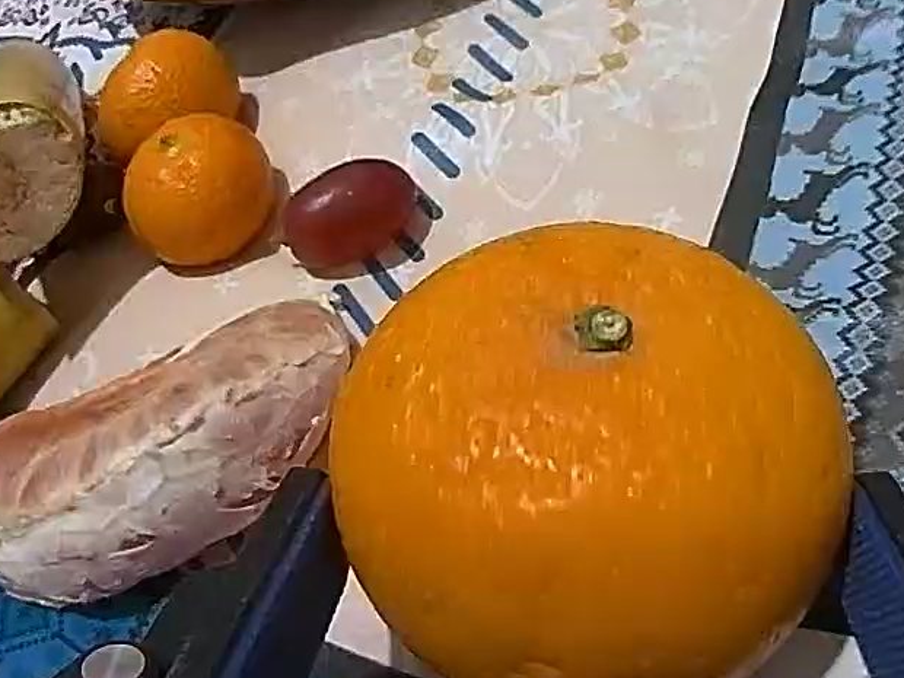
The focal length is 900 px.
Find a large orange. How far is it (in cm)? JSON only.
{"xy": [589, 470], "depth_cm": 9.2}
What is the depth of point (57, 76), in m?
0.184
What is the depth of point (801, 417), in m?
0.102
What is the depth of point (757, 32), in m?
0.195
